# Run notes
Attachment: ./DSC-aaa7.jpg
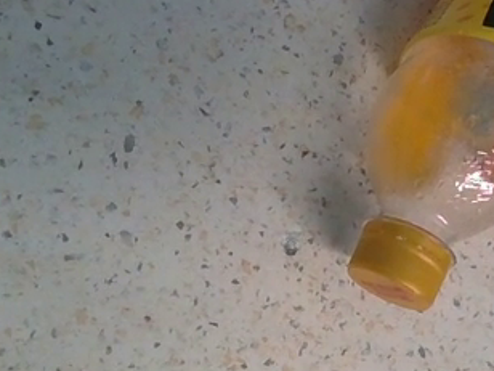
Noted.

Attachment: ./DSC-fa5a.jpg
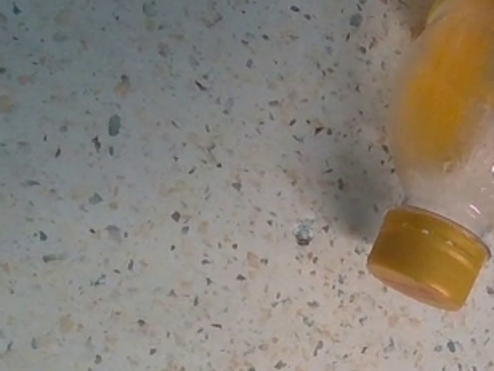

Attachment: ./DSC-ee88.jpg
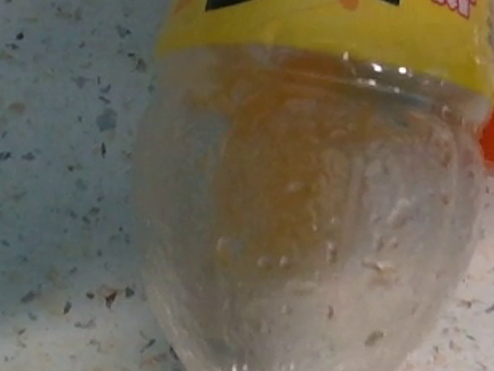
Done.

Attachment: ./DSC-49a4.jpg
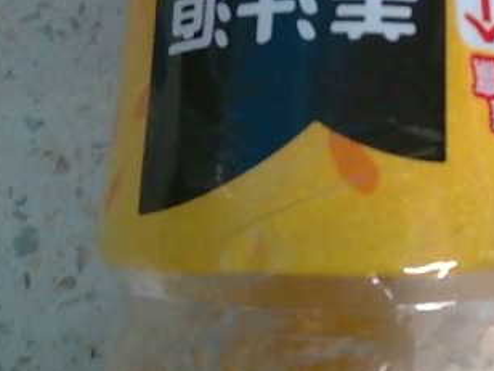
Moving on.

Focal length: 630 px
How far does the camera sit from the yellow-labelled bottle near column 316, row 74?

The depth of the yellow-labelled bottle near column 316, row 74 is 2.2 inches.

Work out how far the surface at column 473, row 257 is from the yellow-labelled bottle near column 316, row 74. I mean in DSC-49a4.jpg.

distance from the surface at column 473, row 257 to the yellow-labelled bottle near column 316, row 74 is roughly 0.8 inches

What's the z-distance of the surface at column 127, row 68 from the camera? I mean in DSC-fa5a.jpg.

The surface at column 127, row 68 sits 6.8 inches from the camera.

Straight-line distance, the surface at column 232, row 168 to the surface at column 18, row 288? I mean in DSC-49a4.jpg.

Measured in 3D, the distance from the surface at column 232, row 168 to the surface at column 18, row 288 is 2.8 inches.

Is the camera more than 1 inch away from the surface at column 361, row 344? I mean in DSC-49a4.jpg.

yes

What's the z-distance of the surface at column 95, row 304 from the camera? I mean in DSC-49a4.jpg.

Measured from the camera, the surface at column 95, row 304 is 4.5 inches away.

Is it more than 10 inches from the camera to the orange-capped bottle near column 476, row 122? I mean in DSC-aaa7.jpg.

no

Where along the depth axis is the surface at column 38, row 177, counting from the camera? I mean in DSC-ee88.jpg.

Relative to the camera, the surface at column 38, row 177 sits at a depth of 5.6 inches.

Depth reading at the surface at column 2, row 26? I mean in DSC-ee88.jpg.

The surface at column 2, row 26 is at a depth of 5.7 inches.

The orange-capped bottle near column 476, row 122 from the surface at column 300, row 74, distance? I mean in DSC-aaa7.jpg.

The distance separating the orange-capped bottle near column 476, row 122 and the surface at column 300, row 74 is roughly 2.7 inches.

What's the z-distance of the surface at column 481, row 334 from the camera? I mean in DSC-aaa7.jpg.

Along the camera's viewing axis, the surface at column 481, row 334 is 9.9 inches out.

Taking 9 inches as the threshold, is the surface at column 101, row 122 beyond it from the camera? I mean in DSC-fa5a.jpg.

no

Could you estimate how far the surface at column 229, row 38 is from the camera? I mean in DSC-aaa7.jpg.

The surface at column 229, row 38 sits 8.4 inches from the camera.

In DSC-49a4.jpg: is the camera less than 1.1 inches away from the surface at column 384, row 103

no

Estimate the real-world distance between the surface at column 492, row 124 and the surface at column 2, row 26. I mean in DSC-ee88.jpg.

The Euclidean distance from the surface at column 492, row 124 to the surface at column 2, row 26 measures 4.2 inches.

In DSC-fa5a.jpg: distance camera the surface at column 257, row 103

The picture puts the surface at column 257, row 103 at a depth of 7.4 inches.

